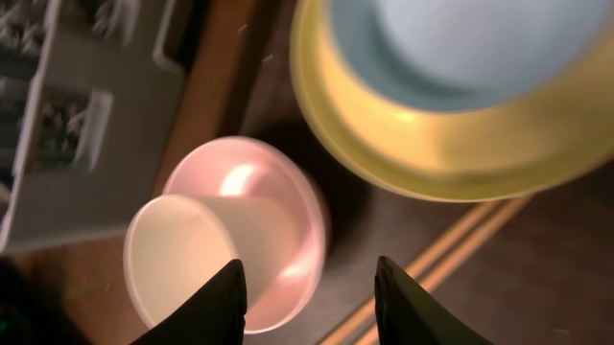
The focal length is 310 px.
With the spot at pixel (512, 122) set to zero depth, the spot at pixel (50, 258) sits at 7.3 inches.
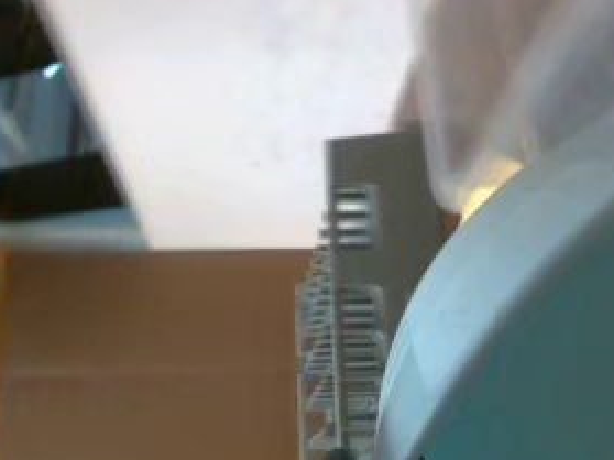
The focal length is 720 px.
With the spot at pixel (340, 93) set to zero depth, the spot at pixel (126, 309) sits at 17.2 inches.
